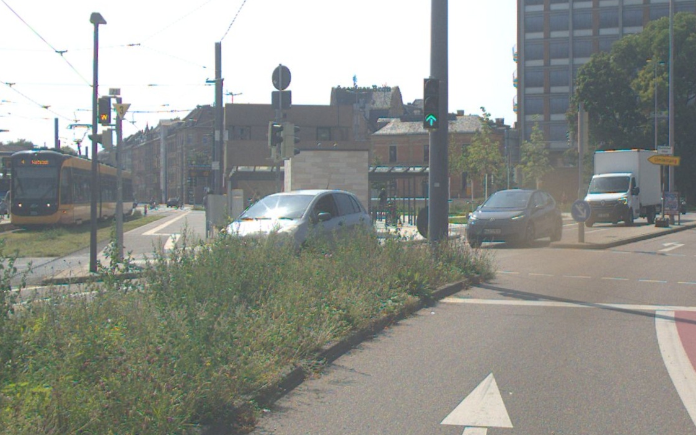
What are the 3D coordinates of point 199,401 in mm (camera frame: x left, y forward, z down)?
(873, 6062, 1034)

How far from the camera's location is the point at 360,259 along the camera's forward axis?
42.6 feet

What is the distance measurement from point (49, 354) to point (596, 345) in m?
5.26

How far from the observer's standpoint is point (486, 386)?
7.82 m

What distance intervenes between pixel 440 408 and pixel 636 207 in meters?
37.8

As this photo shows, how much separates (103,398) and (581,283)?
11.6m

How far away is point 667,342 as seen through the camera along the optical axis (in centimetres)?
1009

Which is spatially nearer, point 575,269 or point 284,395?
point 284,395

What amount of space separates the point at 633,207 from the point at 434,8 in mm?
28108

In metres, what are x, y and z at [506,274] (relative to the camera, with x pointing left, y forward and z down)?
(-2.82, 17.65, 0.98)

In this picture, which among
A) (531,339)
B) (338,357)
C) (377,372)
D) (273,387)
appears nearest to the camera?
(273,387)

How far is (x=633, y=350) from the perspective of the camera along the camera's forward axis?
9.55 m

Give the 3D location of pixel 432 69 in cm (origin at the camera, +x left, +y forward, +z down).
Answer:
(-144, 1693, -240)

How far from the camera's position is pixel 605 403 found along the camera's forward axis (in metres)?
7.20

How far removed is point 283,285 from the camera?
10.3m

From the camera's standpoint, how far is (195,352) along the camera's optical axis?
20.7ft

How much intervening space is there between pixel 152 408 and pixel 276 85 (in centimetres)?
2030

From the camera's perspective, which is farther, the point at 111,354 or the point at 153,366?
the point at 111,354

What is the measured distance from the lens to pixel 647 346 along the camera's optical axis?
9.89 meters

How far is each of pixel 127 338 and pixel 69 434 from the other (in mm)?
2513

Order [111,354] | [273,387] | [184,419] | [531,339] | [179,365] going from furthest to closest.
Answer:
[531,339] > [273,387] > [111,354] > [179,365] > [184,419]

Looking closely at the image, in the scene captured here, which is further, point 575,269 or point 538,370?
point 575,269

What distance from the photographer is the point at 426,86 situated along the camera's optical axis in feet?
54.8
